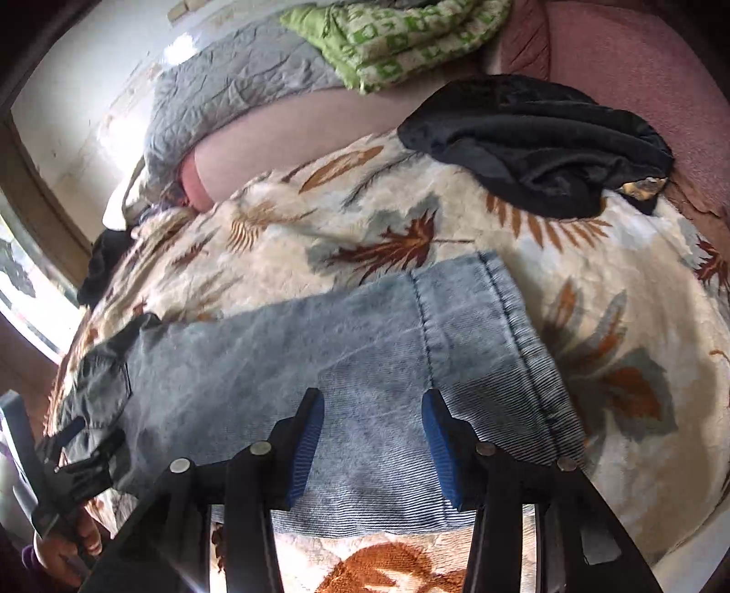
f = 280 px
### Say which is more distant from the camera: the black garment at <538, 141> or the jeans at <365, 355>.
The black garment

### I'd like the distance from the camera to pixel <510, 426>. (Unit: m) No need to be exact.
0.11 m

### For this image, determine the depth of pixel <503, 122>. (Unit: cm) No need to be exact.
24 cm

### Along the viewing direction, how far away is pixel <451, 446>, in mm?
80 mm

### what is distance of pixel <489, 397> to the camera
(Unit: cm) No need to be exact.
13 cm

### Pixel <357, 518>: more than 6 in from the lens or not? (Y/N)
N

